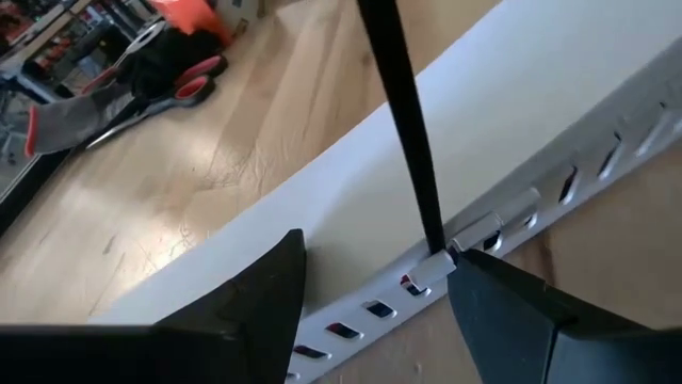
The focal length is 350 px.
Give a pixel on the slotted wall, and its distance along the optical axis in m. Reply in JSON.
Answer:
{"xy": [362, 314], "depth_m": 0.102}

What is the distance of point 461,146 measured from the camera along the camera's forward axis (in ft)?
0.342

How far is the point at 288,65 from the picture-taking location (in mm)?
234

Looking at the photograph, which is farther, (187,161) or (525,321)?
(187,161)

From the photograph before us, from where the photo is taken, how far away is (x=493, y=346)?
79mm

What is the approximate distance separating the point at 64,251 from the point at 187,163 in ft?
0.353

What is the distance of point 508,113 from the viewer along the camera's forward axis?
10.2 centimetres

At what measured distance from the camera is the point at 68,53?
0.401m

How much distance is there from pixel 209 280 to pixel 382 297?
0.063 meters

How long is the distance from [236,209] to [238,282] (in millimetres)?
111

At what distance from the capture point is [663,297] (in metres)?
0.089

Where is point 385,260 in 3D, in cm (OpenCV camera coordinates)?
(1.1, 1.8, 9.5)

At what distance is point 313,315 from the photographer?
0.097 m

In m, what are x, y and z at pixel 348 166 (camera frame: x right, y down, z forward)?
(0.002, -0.009, 0.119)

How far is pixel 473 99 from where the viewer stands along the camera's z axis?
0.363 feet

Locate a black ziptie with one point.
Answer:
[410, 139]

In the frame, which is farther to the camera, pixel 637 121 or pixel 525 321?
pixel 637 121

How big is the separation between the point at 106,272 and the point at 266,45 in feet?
0.624

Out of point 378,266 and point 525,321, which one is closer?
point 525,321
